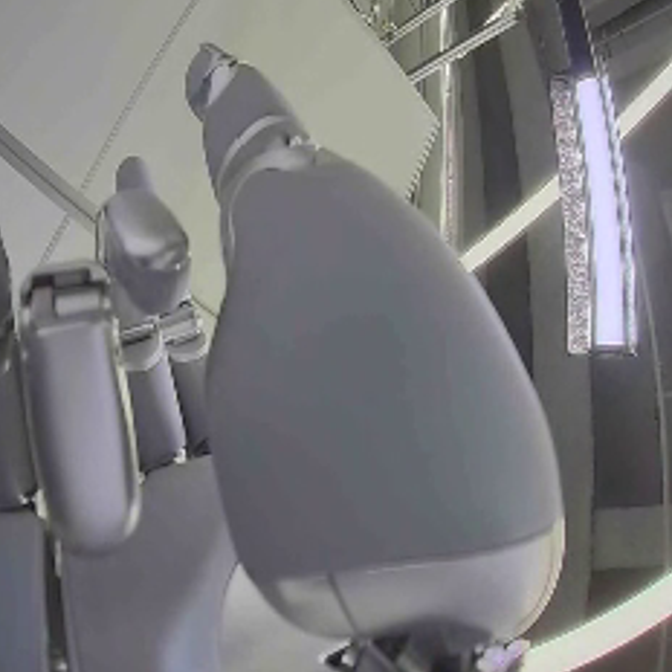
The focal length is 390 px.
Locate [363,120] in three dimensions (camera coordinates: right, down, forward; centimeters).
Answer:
(11.5, -61.4, 133.2)

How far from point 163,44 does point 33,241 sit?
1.866ft

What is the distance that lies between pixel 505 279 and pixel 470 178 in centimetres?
68.7

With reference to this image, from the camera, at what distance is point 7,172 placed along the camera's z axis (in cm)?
66.5

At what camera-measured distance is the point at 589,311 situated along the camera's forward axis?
55.6cm

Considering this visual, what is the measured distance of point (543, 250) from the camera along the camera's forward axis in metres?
2.309

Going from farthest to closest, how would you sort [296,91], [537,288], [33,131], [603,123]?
[537,288]
[296,91]
[33,131]
[603,123]

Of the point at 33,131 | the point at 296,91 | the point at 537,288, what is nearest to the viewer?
the point at 33,131

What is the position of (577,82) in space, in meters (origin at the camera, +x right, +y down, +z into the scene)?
(0.435, -0.315, 0.559)

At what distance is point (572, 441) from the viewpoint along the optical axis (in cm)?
199.5

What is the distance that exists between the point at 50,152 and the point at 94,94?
0.171 metres

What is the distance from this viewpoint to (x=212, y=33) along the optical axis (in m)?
0.963

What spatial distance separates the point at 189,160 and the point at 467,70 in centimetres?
279.4

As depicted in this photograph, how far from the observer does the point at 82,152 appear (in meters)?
0.801

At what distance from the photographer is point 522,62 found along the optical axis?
2.581 metres

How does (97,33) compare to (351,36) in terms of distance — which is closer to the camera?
(97,33)

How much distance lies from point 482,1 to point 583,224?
10.242ft

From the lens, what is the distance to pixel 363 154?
1360mm

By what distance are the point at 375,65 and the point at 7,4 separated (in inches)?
47.38

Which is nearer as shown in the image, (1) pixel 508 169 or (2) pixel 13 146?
(2) pixel 13 146

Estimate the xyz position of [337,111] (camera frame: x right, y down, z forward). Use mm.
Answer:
(19, -614, 1266)

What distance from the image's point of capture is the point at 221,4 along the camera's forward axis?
94.9 centimetres

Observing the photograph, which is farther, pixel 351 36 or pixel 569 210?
pixel 351 36
